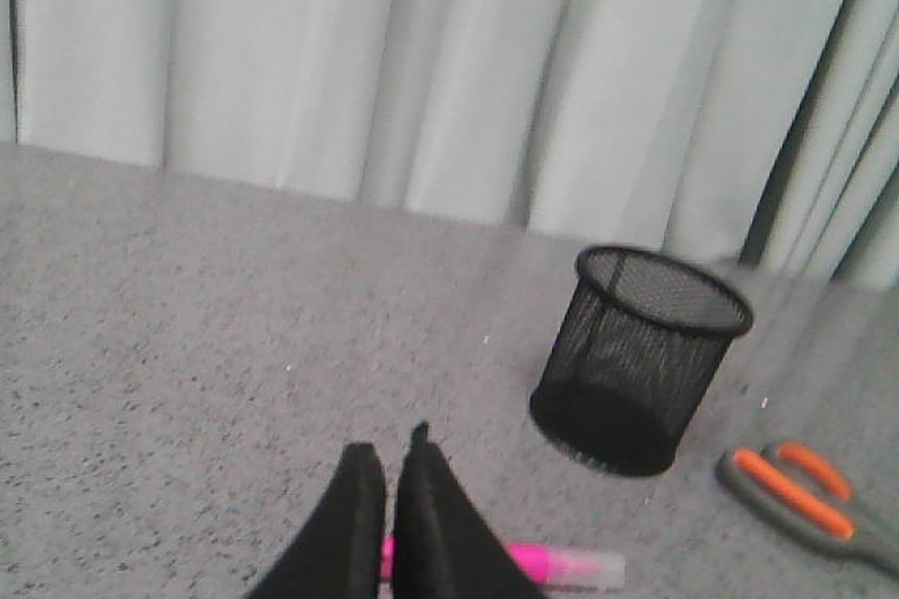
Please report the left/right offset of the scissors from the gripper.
right 22.3 centimeters
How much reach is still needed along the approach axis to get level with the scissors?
22.5 centimeters
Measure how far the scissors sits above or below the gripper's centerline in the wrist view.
down 18.1 centimeters
